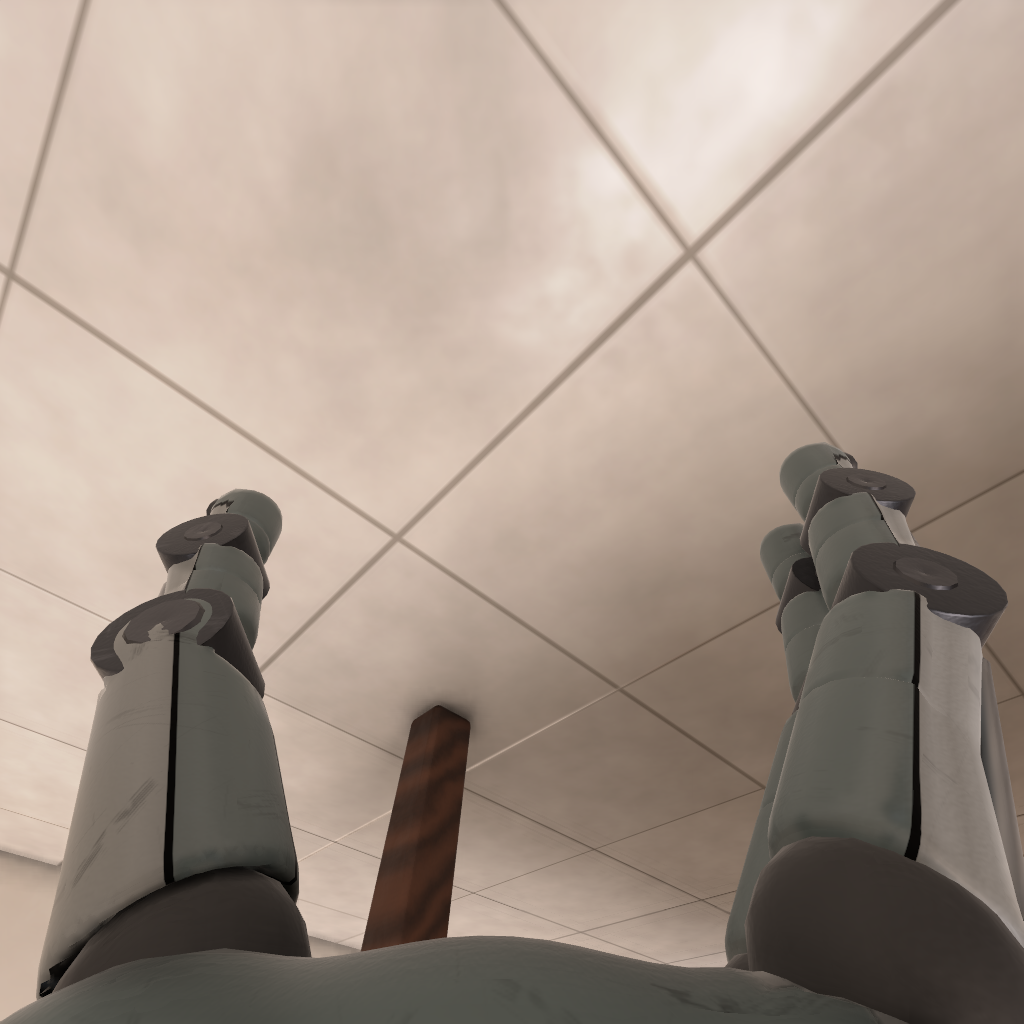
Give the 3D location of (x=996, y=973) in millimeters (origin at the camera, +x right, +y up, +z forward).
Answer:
(31, -30, 30)

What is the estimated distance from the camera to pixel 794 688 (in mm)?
90

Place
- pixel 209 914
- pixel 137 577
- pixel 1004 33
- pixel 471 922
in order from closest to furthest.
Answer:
pixel 209 914 → pixel 1004 33 → pixel 137 577 → pixel 471 922

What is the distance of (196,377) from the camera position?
13.14 inches

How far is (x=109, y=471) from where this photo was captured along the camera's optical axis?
381mm

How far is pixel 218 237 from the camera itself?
0.283 metres

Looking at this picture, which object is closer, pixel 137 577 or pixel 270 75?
pixel 270 75

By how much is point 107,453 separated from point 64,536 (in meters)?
0.118

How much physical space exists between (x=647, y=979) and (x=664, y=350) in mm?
326

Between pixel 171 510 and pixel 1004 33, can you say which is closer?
pixel 1004 33

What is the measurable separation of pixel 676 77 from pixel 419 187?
0.465 feet

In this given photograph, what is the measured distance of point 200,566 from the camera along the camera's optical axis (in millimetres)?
93

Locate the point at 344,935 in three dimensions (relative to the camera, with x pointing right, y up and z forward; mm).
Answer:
(-381, -964, 1075)

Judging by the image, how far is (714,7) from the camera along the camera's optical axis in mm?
222

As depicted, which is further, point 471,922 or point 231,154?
point 471,922

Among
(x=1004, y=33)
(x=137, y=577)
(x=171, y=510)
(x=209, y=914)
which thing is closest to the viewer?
(x=209, y=914)

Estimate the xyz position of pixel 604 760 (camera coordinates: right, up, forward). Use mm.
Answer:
(119, -319, 607)

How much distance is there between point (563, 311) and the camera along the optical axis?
0.300 meters

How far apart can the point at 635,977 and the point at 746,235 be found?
1.095 feet

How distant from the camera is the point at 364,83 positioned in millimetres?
241

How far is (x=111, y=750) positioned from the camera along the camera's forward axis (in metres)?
0.057

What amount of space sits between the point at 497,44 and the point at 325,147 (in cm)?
10.2

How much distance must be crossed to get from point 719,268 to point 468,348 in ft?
0.529
